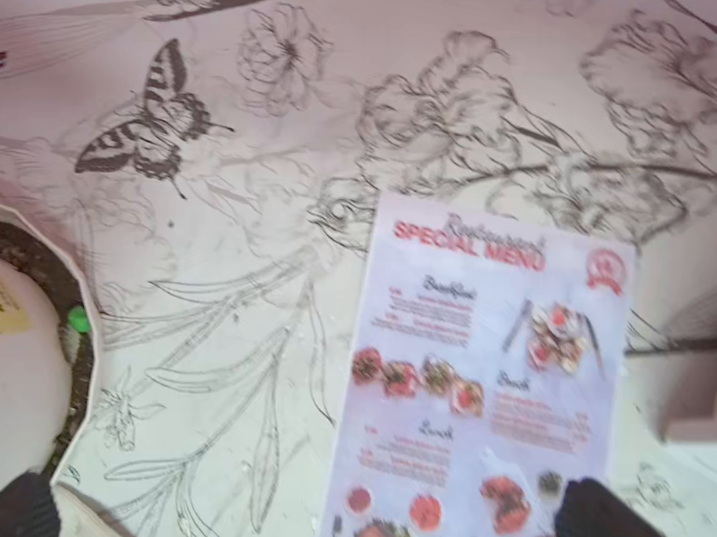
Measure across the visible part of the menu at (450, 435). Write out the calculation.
True size ≈ 13.6 cm
Edge pixels: (342, 415), (605, 465)
Size in pixels = sqrt((605 - 342)^2 + (465 - 415)^2) = 268 px
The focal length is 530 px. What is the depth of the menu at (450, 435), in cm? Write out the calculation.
Depth = focal length * true size / size in pixels = 530 * 13.6 / 268 = 26.9 cm
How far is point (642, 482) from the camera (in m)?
0.266
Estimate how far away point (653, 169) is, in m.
0.292
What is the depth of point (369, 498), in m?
0.269
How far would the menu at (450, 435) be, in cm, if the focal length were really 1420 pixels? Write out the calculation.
Depth = focal length * true size / size in pixels = 1420 * 13.6 / 268 = 72.1 cm
